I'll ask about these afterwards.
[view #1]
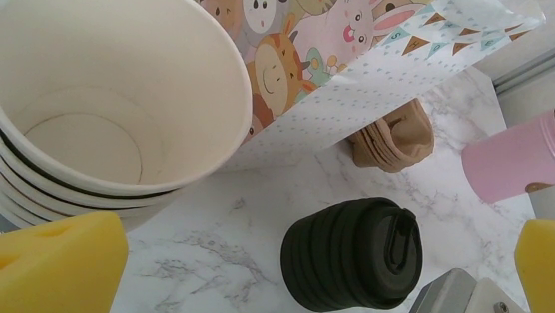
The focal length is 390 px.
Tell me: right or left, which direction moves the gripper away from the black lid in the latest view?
Left.
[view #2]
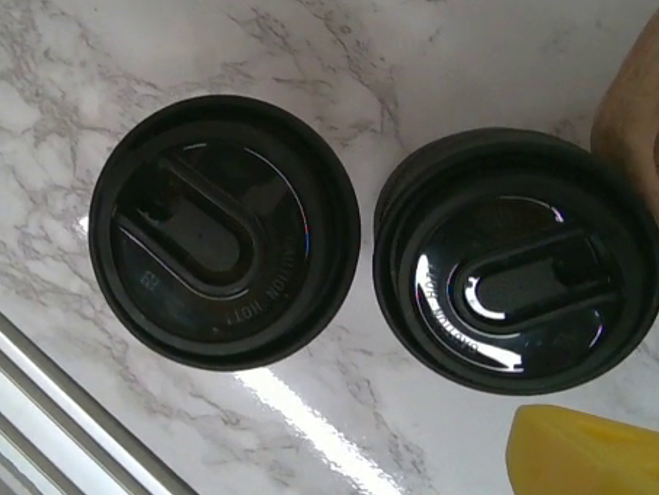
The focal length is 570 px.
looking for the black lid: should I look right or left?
Left.
